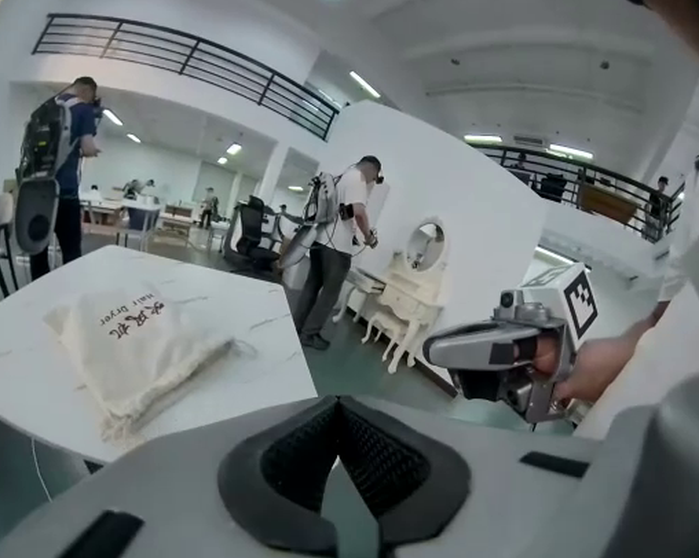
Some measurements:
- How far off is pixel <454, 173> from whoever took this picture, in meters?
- 2.199 meters
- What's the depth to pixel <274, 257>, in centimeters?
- 300.2 centimeters
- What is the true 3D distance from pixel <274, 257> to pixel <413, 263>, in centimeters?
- 197.3 centimeters
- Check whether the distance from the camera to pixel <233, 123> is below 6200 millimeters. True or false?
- true
